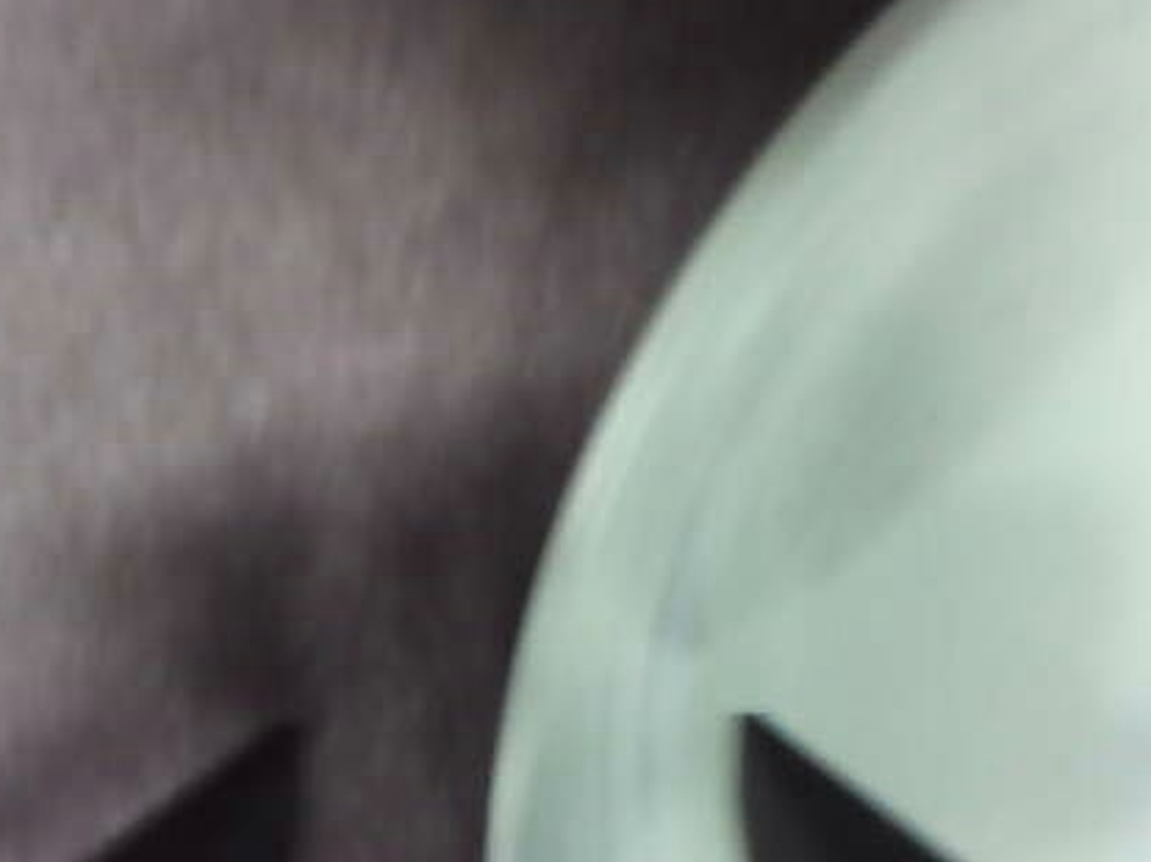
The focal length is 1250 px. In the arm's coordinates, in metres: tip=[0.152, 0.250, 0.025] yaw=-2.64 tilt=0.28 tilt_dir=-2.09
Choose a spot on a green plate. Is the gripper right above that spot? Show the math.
Green plate: pixel (994, 494)
Where the gripper would land: (525, 762)
Offset right in the picture: about 0.051 m
Offset up in the picture: about 0.024 m
Picture right, in the arm's axes = (cos(yaw), sin(yaw)) = (cos(-2.64), sin(-2.64)) = (-0.877, -0.481)
Picture up, in the arm's axes = (-sin(yaw), cos(yaw)) = (0.481, -0.877)
Move = offset right * picture right + offset up * picture up = 0.051 * (-0.877, -0.481) + 0.024 * (0.481, -0.877) = (-0.033, -0.046) m
New position = tip + move = (0.152, 0.250) + (-0.033, -0.046) = (0.119, 0.204) m
Distance to move = sqrt((-0.033)^2 + (-0.046)^2) = 0.057 m
Lined up (within 0.02 m)? 0.057 >= 0.02, so no
